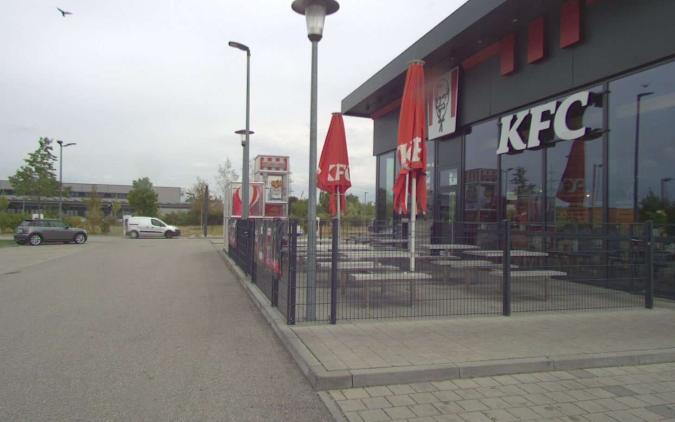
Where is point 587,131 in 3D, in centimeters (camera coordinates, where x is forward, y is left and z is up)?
(985, -513, 160)

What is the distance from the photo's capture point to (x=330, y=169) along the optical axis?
42.1 ft

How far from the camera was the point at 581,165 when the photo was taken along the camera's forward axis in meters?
15.3

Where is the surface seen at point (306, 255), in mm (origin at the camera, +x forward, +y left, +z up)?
(5880, 403, -548)

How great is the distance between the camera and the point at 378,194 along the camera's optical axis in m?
20.6

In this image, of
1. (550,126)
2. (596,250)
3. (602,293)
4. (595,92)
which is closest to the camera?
(602,293)

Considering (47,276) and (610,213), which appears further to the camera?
(47,276)

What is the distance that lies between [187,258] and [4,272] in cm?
563

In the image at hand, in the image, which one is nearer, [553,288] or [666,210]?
[553,288]

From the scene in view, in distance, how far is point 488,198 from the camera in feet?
69.6

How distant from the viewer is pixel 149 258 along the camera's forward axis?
16.9m

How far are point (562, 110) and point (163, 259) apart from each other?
12.9m

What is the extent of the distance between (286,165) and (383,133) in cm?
461

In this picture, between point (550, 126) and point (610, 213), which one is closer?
point (610, 213)

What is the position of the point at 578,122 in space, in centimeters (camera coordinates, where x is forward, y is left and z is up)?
(1029, -518, 186)

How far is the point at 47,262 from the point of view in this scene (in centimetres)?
1566

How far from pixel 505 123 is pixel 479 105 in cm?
141

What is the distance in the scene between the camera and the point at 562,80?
10456 millimetres

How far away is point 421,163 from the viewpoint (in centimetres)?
851

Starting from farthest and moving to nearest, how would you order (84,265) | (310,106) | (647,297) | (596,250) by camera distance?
1. (596,250)
2. (84,265)
3. (647,297)
4. (310,106)

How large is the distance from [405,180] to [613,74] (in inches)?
182

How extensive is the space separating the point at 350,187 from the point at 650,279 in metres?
7.47

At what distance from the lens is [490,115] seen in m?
12.9
